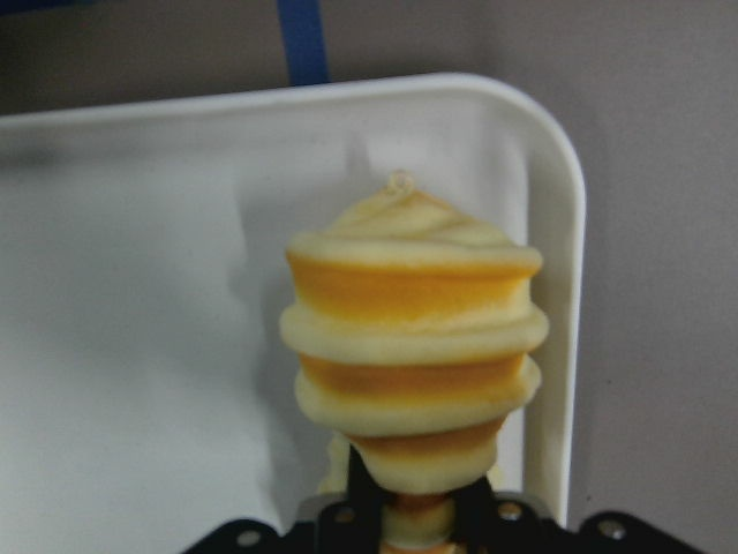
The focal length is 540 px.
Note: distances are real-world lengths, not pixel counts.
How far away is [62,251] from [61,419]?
0.187ft

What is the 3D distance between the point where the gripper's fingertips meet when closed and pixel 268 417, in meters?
0.05

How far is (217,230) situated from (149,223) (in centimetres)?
1.8

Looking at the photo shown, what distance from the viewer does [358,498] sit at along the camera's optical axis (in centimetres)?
12.2

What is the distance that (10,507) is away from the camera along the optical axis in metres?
0.18

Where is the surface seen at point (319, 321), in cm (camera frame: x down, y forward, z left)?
(0.9, 11.5, 1.1)

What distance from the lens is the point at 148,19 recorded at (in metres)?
0.13

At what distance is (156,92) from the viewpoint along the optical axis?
0.13 meters

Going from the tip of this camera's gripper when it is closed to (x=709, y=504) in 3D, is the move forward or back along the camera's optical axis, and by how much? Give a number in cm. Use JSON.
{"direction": "forward", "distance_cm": 2.4}

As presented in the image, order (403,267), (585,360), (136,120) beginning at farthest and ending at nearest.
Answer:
(585,360) → (136,120) → (403,267)

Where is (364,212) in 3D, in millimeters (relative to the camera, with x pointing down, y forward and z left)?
(-16, 132, 2)

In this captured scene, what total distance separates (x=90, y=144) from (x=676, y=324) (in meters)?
0.17

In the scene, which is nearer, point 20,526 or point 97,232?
point 97,232

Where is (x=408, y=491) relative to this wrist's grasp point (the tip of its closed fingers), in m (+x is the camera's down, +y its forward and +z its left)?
(-0.010, -0.041, 0.003)

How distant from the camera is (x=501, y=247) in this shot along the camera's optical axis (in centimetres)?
12.0

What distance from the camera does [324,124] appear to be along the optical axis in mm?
134

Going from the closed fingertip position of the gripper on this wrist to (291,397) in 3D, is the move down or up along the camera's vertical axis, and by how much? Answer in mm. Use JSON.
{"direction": "up", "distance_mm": 21}

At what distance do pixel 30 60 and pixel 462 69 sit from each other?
10.6cm

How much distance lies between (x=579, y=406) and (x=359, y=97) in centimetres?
11.6

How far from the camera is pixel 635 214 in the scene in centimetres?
14.6

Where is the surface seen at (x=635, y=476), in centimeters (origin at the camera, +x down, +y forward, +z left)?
(6.7, 17.9, -8.9)

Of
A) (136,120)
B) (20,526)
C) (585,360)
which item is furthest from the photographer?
(20,526)

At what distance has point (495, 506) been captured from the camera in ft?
0.38

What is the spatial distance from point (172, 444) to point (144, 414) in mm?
14

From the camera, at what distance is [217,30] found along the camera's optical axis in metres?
0.13

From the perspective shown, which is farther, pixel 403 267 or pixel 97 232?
pixel 97 232
